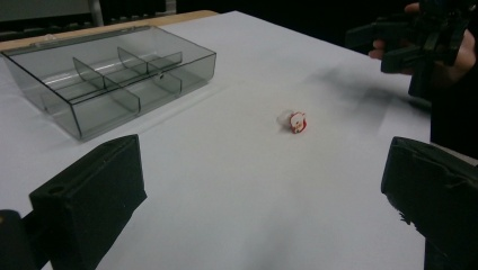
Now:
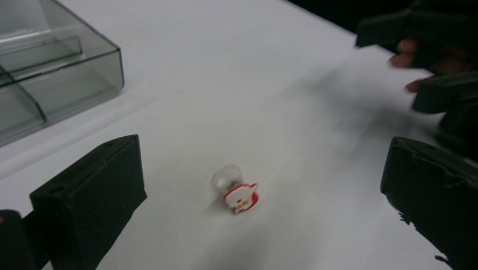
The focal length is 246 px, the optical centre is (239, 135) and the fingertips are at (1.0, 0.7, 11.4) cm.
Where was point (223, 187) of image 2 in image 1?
[285, 119]
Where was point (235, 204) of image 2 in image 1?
[295, 124]
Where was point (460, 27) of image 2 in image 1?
[406, 26]
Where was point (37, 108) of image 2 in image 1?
[165, 90]
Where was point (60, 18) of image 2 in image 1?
[168, 43]
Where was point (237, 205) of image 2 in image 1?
[296, 125]
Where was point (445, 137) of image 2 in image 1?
[417, 101]
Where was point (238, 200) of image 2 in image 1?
[296, 122]
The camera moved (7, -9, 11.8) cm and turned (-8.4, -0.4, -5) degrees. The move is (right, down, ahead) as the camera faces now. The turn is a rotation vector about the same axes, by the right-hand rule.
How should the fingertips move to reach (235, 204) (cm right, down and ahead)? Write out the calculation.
Match in image 1: (295, 124)
Lens distortion: small
With the camera's turn undone = (295, 124) rotated by (8.4, 0.4, 5) degrees = (300, 92)
Disparity in y = 92 − 204 = -112 px
Pixels from centre = 92 − 135 = -43 px
Depth = (focal length × move down − pixels from centre × move ahead) ÷ disparity = (246 × (-9) − (-43) × 11.8) ÷ (-112) = (-2214 − (-507.4)) ÷ (-112) = -1706.6 ÷ (-112) = 15.2 cm
Right of the camera = (x − centre x) × depth ÷ focal length = (235 − 239) × 15.2 ÷ 246 = -0.2 cm
Down from the camera = (y − centre y) × depth ÷ focal length = (204 − 135) × 15.2 ÷ 246 = 4.3 cm
Offset = (right, down, depth) − fingertips = (-0.2, 4.3, 15.2) − (1.0, 0.7, 11.4) = (-1.2, 3.6, 3.8) cm
If I closed now, would that point be between the fingertips? no
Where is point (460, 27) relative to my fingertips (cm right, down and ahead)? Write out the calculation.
Match in image 1: (406, 26)
Lens distortion: small, but the point shifts too little to triangulate reliably
Depth by eye ≈ 19.3 cm
Right of the camera ≈ 17.5 cm
Down from the camera ≈ -8.6 cm
Offset = (right, down, depth) − fingertips = (17.5, -8.6, 19.3) − (1.0, 0.7, 11.4) = (16.5, -9.3, 7.9) cm
If I closed now, would that point be between the fingertips? no
